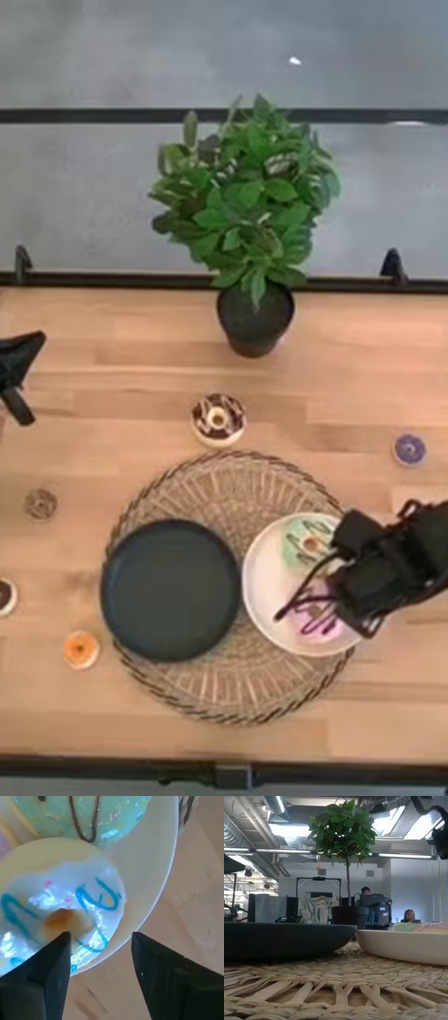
Along the gripper's axis, how far is the green donut at pixel [87, 811] ahead of the jaws?
1.2 cm.
Sideways and up-down adjustment to point the claw at the green donut at pixel [87, 811]?
1.0 cm to the left and 6.5 cm up.
